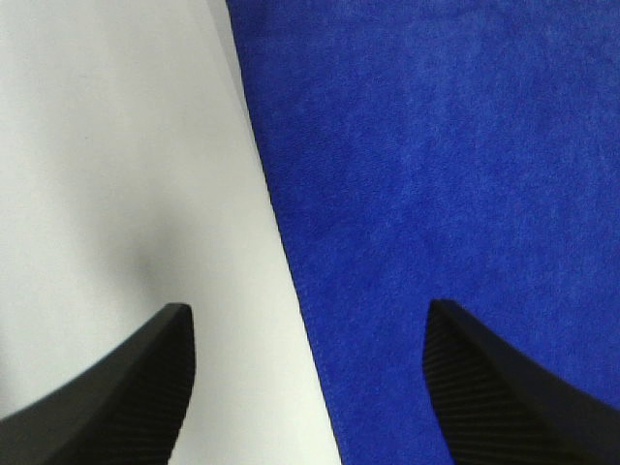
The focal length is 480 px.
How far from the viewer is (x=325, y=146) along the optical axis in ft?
0.909

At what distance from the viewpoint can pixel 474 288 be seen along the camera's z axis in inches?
11.85

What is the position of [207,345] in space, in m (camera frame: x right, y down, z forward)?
(-0.055, 0.073, 0.261)

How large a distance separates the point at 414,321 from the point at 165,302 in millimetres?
146

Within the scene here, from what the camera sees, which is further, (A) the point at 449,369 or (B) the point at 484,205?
(B) the point at 484,205

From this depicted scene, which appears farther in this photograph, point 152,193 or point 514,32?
point 514,32

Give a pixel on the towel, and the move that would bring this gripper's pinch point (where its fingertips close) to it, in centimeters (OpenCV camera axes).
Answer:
(435, 174), offset (7.8, -5.4, 17.3)

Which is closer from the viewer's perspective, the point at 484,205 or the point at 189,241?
the point at 189,241

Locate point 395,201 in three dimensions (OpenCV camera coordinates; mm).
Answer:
(53, -6, 288)

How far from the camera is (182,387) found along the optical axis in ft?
0.357

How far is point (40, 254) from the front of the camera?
0.791 ft

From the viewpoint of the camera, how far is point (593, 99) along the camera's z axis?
0.321 m

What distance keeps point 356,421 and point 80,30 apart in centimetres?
26.2

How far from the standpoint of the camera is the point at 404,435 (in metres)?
0.289

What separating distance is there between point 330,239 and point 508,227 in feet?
0.387

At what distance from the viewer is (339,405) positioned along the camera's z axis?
279 millimetres

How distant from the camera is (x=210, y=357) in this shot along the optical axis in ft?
0.858

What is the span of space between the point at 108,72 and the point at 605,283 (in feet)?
1.099
